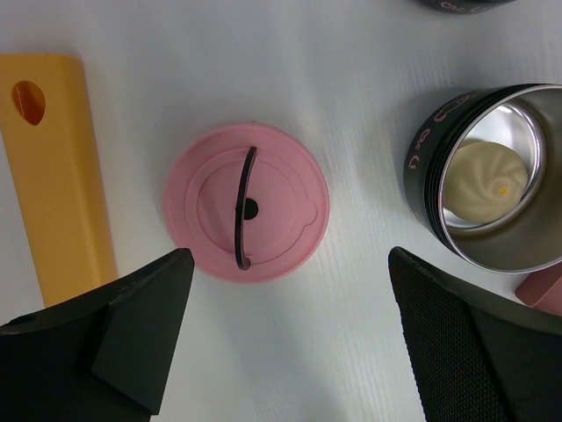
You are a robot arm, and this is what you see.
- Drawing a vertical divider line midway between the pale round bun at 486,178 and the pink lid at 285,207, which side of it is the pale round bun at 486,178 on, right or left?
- right
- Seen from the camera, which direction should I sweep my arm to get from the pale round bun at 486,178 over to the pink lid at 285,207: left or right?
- left
